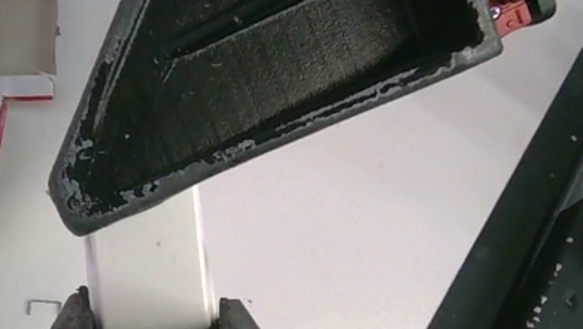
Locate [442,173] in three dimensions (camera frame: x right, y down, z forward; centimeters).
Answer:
(7.5, 0.6, 35.1)

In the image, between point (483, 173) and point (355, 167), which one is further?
point (483, 173)

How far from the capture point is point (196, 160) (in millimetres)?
118

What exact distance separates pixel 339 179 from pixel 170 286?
0.690ft

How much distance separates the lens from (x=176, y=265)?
121 millimetres

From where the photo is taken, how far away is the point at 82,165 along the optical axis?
0.378 ft

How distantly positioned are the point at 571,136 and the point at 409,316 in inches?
6.64

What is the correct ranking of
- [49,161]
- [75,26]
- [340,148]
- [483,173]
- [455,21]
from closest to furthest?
[455,21], [49,161], [75,26], [340,148], [483,173]

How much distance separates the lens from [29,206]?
260 mm

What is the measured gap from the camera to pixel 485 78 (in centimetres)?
39.4

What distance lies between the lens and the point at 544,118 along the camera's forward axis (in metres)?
0.399

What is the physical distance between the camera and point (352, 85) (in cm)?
12.0

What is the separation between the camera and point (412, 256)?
32.1cm

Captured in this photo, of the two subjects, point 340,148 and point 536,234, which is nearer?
point 340,148

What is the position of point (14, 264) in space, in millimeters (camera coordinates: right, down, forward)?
(-113, 40, 247)

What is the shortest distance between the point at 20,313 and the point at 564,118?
322 millimetres

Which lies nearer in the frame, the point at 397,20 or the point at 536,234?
the point at 397,20

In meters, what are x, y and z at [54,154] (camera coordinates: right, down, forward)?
(-0.105, -0.005, 0.276)

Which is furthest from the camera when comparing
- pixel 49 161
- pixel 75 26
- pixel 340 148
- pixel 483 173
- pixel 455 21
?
pixel 483 173

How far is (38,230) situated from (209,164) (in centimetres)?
16.8

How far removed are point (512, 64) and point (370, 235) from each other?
0.506 feet

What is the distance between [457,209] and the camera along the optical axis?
34.4 centimetres

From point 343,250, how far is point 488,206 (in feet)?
0.292
